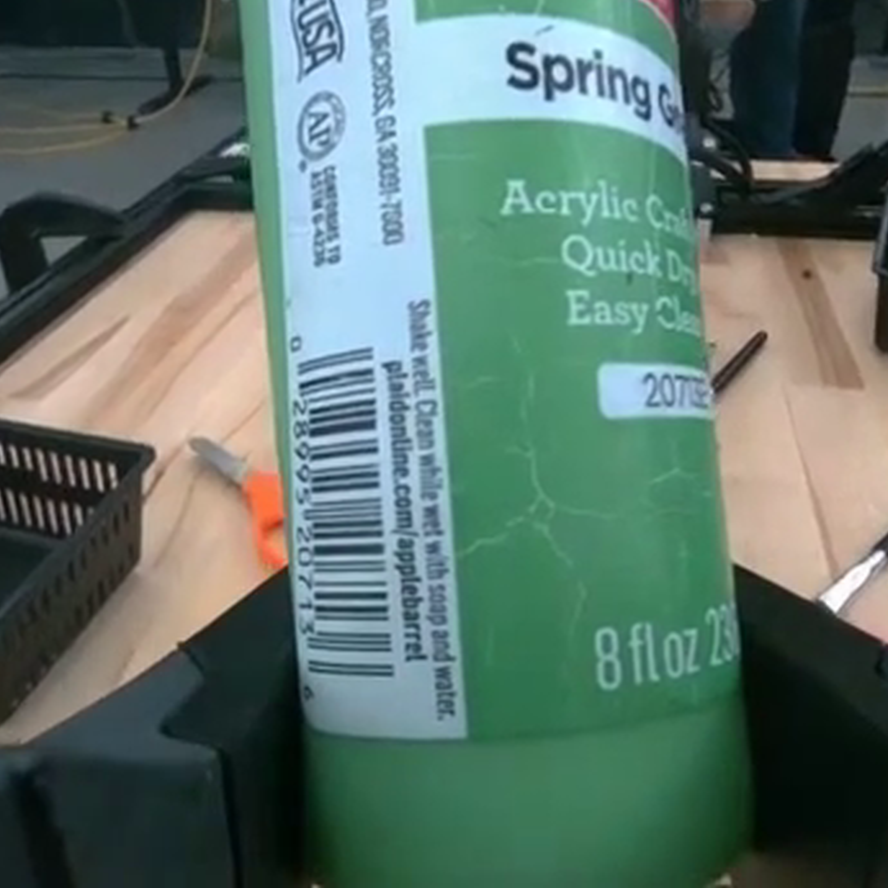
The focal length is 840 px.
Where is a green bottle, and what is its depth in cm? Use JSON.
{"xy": [487, 343], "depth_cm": 6.7}
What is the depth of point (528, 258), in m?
0.07
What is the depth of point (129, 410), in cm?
44.7
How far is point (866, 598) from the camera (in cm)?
31.8
